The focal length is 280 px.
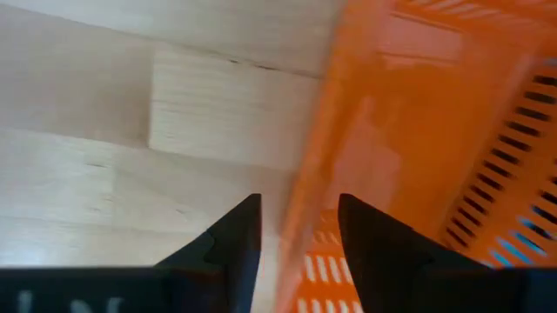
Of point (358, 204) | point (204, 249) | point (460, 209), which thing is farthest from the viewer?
point (460, 209)

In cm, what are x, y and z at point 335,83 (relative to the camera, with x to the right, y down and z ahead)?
(2.5, -3.3, 12.4)

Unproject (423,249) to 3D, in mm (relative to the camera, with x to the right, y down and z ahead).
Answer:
(32, 21, 62)

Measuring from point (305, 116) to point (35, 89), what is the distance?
11.5 centimetres

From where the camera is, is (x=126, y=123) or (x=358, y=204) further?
(x=126, y=123)

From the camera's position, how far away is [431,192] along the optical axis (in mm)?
155

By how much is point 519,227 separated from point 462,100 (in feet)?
0.211

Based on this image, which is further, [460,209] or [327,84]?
[460,209]

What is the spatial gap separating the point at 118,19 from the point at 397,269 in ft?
0.417

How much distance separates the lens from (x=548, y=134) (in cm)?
12.4

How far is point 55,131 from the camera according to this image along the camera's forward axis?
12.2 centimetres

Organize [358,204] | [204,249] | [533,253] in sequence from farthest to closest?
[533,253]
[358,204]
[204,249]

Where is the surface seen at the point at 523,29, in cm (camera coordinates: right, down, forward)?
(10.5, -5.4, 12.0)

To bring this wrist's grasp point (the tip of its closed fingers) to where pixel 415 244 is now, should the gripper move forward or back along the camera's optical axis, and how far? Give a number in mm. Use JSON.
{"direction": "back", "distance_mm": 45}

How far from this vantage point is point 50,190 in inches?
5.26

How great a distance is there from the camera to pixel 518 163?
132 millimetres

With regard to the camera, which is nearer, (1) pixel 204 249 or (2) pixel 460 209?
(1) pixel 204 249

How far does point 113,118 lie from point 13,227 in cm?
8.2

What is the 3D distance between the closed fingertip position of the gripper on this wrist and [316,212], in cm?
4.3

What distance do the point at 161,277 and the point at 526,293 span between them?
47 mm

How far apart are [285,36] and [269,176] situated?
0.219 feet

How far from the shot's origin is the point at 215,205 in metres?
0.148

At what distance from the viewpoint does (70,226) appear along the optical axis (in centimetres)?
14.3

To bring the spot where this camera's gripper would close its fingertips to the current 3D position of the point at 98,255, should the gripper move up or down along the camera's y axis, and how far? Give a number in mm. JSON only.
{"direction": "down", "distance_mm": 36}

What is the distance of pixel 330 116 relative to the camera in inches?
5.13

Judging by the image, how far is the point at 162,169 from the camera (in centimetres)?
13.6

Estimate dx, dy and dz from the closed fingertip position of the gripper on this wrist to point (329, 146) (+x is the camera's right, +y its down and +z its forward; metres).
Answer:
(0.014, -0.023, 0.027)
